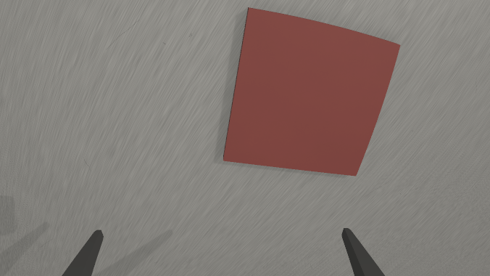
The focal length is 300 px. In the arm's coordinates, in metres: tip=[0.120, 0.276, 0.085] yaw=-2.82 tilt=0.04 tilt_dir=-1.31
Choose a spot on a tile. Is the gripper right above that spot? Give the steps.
Tile: at (306, 94)
Going straight down, the gripper lands at: (222, 142)
Error right in the picture ~ 0.046 m
Error up in the picture ~ 0.032 m
Picture right, in the arm's axes = (cos(yaw), sin(yaw)) = (cos(-2.82), sin(-2.82)) = (-0.949, -0.316)
Picture up, in the arm's axes = (-sin(yaw), cos(yaw)) = (0.316, -0.949)
Move = error right * picture right + error up * picture up = 0.046 * (-0.949, -0.316) + 0.032 * (0.316, -0.949) = (-0.034, -0.045) m
New position = tip + move = (0.120, 0.276) + (-0.034, -0.045) = (0.086, 0.231) m
Distance to move = sqrt((-0.034)**2 + (-0.045)**2) = 0.056 m
Lined up (within 0.02 m)? 0.056 >= 0.02, so no
